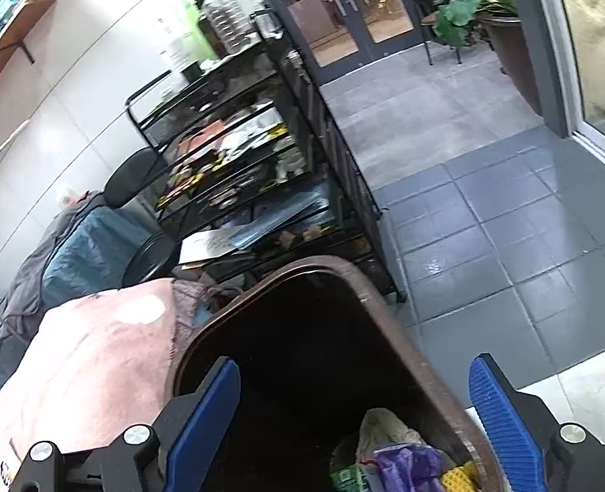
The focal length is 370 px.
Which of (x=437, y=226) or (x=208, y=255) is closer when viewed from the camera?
(x=208, y=255)

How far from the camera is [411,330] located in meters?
0.998

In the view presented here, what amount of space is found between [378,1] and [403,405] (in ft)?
13.971

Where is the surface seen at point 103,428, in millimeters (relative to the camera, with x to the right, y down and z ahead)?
(-178, 151, 255)

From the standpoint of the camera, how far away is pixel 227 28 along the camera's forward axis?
0.667 metres

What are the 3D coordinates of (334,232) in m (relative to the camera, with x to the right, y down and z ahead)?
(0.065, -0.027, 0.739)

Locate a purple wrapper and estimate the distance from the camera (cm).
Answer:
(420, 483), 33.2 cm

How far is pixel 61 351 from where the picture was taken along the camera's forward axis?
0.360 meters

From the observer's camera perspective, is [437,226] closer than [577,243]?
No

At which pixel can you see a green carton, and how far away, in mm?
[351,483], 374 mm

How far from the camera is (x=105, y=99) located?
3.847 ft

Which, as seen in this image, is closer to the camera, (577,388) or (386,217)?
(577,388)

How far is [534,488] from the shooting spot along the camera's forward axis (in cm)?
5.3

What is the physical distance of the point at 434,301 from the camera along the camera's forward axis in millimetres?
1030

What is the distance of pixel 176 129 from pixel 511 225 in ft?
3.400

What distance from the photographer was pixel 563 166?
1.109 m

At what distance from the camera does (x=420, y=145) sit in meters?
1.893

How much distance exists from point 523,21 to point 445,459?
4.722ft

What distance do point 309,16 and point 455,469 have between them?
440.0 centimetres
